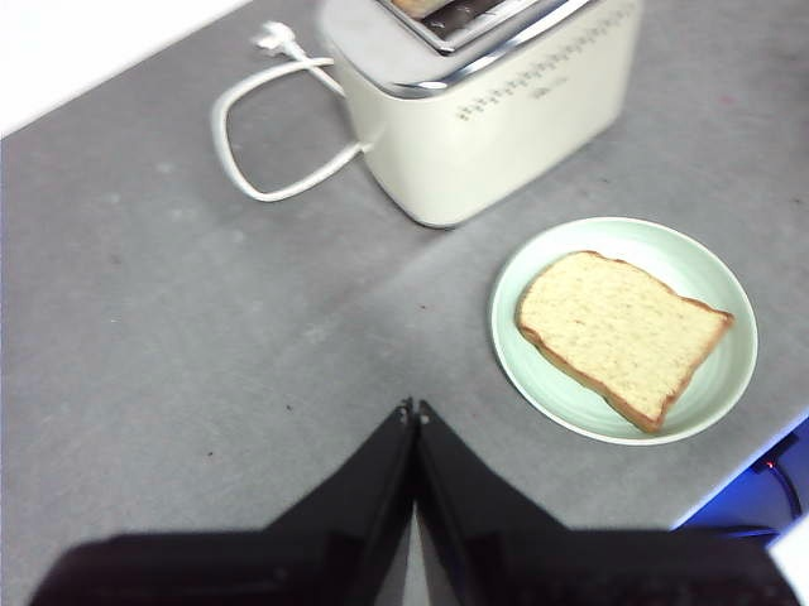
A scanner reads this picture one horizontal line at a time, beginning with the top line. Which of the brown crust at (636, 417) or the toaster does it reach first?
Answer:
the toaster
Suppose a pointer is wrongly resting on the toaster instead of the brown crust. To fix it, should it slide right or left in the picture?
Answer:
right
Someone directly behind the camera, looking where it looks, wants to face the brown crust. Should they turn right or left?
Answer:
right
